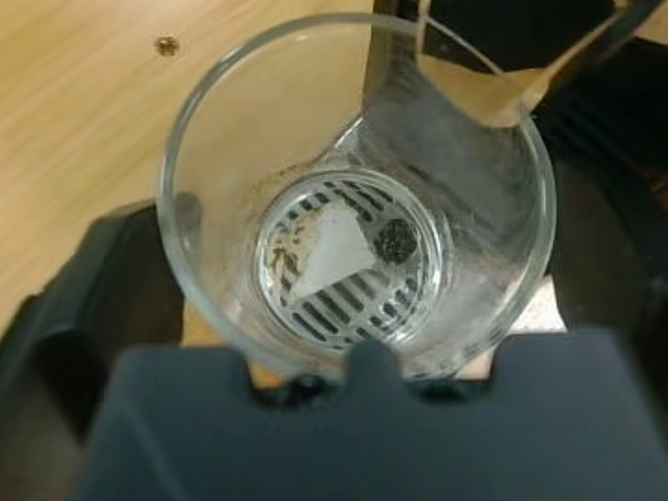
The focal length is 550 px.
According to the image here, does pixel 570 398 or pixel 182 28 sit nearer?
pixel 570 398

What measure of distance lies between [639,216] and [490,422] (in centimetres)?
5.7

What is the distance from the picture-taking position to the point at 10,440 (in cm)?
7.3

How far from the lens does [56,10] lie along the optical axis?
0.227m

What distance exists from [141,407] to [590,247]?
0.079m

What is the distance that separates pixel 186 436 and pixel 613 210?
0.075 metres

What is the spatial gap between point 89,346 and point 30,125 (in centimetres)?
16.6

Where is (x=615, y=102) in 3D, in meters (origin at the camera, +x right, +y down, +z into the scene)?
(0.050, -0.026, 0.096)

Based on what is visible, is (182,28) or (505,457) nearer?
(505,457)

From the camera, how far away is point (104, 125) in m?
0.216

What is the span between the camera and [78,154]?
8.37 inches

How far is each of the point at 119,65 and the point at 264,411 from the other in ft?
0.682

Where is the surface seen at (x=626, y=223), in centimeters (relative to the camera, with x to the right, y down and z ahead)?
(4.7, -0.4, 8.7)

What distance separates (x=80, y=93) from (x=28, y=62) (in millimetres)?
26

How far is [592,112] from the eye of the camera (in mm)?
101

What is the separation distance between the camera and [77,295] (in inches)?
3.37

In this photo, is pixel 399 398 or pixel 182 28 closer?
pixel 399 398

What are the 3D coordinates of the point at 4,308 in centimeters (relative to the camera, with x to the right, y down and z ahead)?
(-11.5, 2.0, 19.8)

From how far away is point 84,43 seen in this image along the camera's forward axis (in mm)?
224

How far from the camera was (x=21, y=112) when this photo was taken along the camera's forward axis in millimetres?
216

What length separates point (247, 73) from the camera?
112 millimetres
